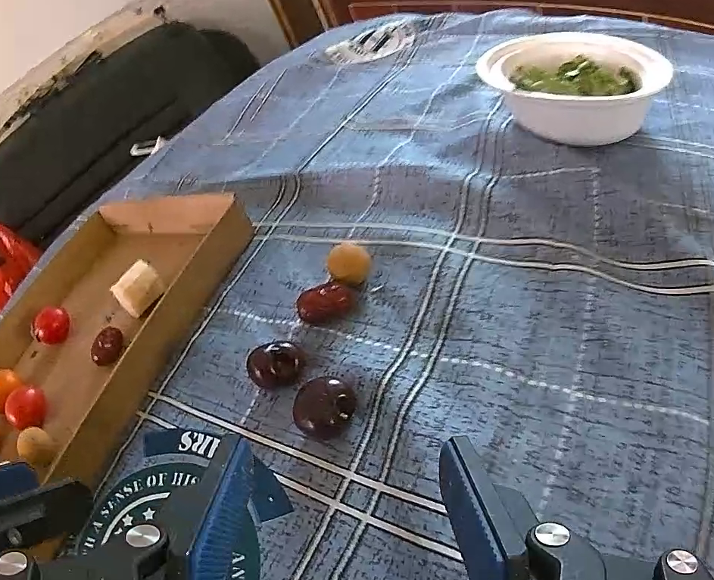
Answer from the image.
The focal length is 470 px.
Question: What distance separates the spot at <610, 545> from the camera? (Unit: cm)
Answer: 13.5 centimetres

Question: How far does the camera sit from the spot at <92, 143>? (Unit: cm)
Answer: 109.1 centimetres

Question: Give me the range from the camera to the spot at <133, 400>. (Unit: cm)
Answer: 25.3 centimetres

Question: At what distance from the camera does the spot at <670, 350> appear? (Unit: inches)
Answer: 7.1 inches

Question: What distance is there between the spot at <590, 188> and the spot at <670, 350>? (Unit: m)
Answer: 0.119 metres

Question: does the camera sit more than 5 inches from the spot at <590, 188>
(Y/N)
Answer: Y

